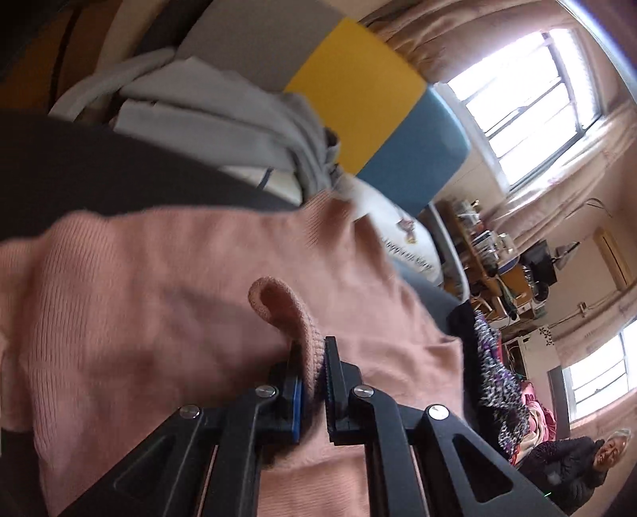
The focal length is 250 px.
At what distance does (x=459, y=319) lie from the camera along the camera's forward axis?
1.593ft

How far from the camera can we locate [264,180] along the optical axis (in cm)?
45.9

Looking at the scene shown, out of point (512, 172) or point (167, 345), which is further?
point (512, 172)

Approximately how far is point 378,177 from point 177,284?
787 millimetres

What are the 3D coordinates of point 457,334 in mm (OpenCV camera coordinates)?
(318, 131, 465)

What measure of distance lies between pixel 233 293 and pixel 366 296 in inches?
6.23

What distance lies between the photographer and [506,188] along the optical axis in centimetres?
114.7

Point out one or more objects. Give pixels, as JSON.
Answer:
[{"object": "cluttered shelf", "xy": [498, 255]}]

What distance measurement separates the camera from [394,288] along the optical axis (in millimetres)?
321

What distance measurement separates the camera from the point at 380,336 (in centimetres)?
26.0

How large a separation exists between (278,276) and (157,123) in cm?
36.7

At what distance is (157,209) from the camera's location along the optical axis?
0.597 feet

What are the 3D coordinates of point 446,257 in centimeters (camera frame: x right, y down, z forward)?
(51.2, -6.6, 84.5)

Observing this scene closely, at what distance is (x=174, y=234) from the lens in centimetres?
17.6

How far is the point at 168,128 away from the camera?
315mm

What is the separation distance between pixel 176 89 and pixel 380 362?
1.982 feet

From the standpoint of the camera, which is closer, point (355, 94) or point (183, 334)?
point (183, 334)

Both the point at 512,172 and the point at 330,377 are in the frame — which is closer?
the point at 330,377
